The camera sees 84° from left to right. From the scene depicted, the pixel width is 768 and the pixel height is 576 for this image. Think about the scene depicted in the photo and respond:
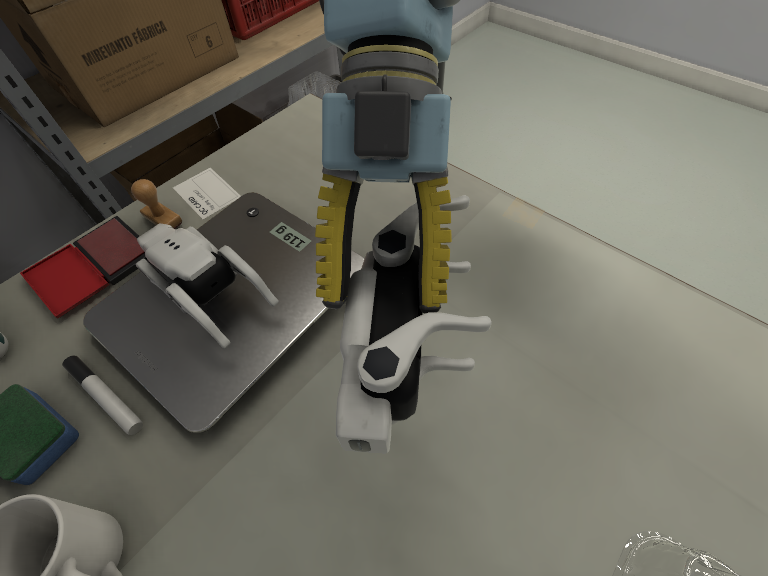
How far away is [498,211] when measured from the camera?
64.1 cm

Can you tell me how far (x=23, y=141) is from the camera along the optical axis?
1147 mm

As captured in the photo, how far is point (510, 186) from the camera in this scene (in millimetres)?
1743

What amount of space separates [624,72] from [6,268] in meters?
2.754

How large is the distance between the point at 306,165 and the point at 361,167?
0.481 m

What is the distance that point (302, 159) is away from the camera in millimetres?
726

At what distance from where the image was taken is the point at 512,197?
65.7cm

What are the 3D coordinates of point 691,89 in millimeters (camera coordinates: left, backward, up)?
(-1508, -2082, 974)

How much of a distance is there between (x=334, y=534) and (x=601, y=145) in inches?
77.62

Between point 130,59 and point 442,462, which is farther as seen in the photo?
point 130,59

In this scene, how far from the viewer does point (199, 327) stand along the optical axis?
51.5 centimetres

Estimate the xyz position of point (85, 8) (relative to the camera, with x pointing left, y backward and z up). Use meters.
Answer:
(0.567, -0.807, 0.531)

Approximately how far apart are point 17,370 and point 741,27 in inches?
105.87

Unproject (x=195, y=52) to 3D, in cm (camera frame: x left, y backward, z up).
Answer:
(44.6, -100.4, 55.7)

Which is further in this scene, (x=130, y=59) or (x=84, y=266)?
(x=130, y=59)

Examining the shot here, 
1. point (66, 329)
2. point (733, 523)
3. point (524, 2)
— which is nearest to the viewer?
point (733, 523)

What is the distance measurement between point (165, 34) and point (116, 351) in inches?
30.94

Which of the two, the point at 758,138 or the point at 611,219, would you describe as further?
the point at 758,138

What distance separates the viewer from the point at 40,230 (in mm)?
1297

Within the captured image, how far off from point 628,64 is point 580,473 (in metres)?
2.469

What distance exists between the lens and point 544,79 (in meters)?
2.176

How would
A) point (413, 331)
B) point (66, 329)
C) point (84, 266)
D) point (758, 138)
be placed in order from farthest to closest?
1. point (758, 138)
2. point (84, 266)
3. point (66, 329)
4. point (413, 331)

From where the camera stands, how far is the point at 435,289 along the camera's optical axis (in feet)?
0.949
